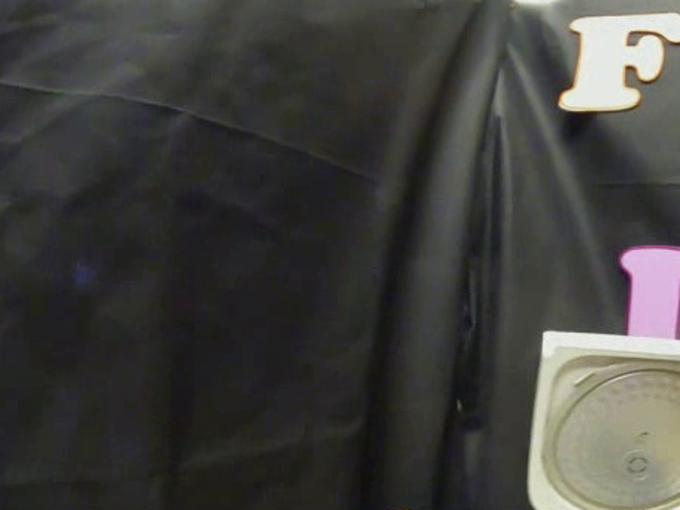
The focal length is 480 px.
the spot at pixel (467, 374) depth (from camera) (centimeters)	85.4
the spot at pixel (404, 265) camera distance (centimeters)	78.0
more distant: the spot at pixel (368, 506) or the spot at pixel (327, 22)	spot at pixel (368, 506)
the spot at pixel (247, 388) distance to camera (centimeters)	49.9
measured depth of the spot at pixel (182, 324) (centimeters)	44.2
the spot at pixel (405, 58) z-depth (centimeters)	71.6
